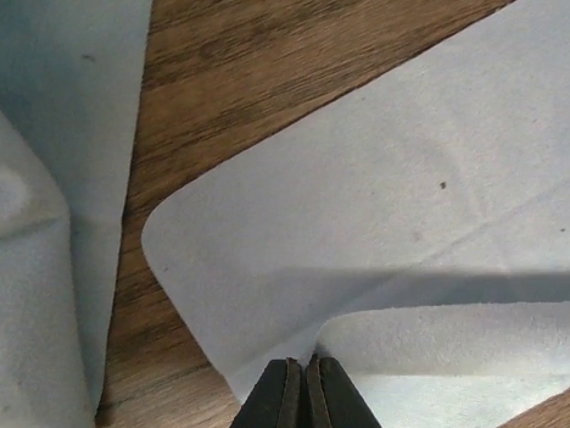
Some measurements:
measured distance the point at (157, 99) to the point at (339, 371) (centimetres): 6
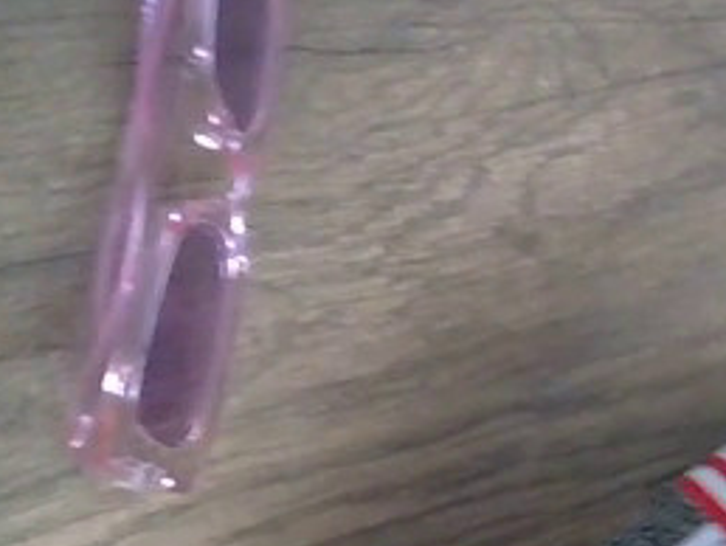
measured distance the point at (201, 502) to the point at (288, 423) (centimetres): 3
